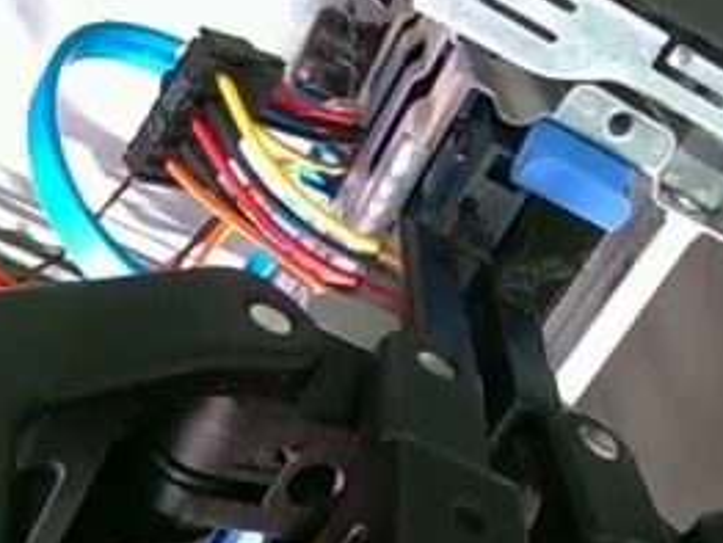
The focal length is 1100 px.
what is distance of the spot at (x=644, y=329) to the camera
(Unit: mm) Tell me briefly.
Around 297 mm.
What's the camera's distance to the spot at (x=100, y=177), in mm? Answer in a sentence.
The depth is 319 mm.
How much farther away does the spot at (x=20, y=177) sit than the spot at (x=92, y=370), in mm? Tell me briefly.
Close to 228 mm.
